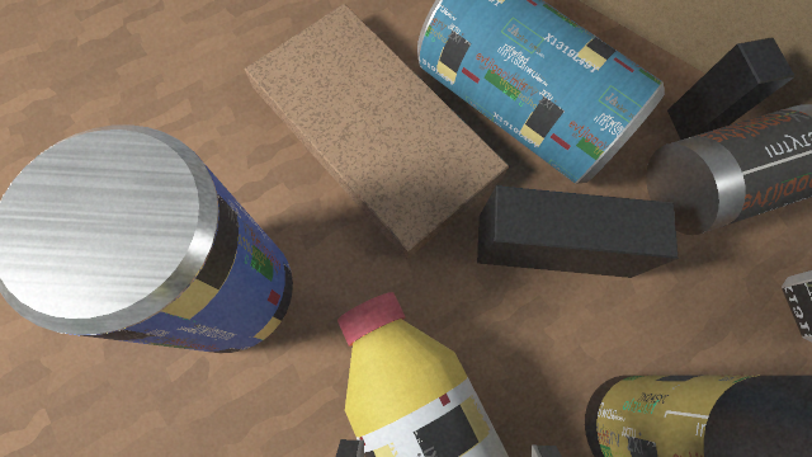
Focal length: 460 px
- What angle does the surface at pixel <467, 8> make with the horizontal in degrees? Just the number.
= 25
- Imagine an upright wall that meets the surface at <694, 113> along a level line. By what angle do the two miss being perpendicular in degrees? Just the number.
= 90
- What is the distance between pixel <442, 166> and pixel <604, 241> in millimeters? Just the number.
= 92
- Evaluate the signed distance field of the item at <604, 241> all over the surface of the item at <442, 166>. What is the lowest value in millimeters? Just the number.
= 8
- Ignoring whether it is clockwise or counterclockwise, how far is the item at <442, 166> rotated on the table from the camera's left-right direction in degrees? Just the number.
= 49
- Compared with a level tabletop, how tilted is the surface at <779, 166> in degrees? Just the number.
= 20
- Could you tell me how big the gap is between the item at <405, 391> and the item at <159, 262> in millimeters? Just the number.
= 30
